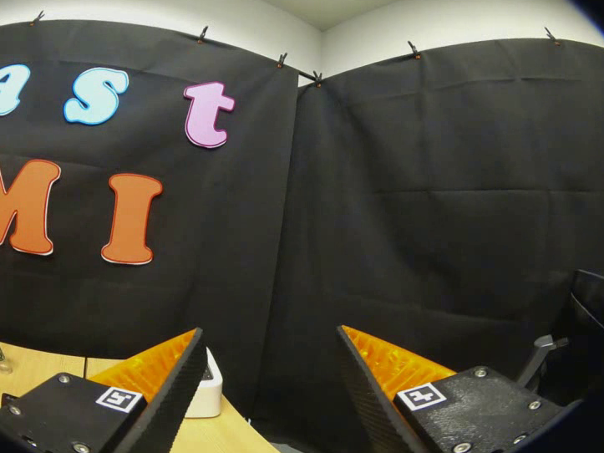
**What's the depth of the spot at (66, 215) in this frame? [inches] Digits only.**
19.6

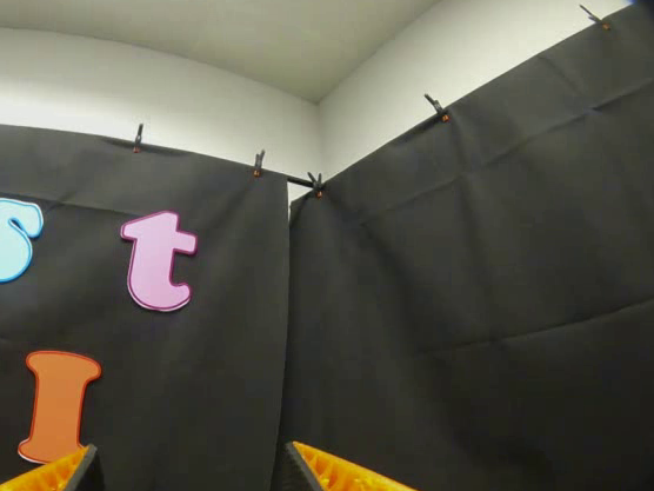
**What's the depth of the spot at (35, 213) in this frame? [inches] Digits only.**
24.5

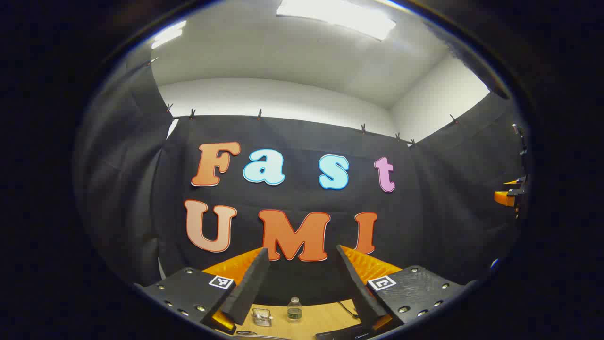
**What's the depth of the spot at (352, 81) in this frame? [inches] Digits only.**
58.3

